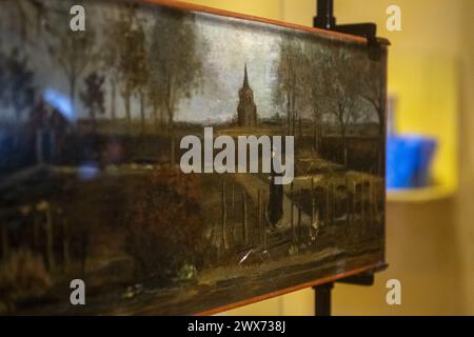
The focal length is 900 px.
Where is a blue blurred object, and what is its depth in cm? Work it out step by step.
Location: (409, 160)
Opposite edges: (399, 187), (417, 135)
Span in pixels = √((417 - 399)² + (187 - 135)²) = 55 px
Real span ≈ 23.0 cm
Distance from the camera = focal length × real span / span in pixels = 900 × 23.0 / 55 = 376.4 cm
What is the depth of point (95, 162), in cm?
192.6
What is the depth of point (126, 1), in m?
1.959
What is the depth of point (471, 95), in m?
3.556
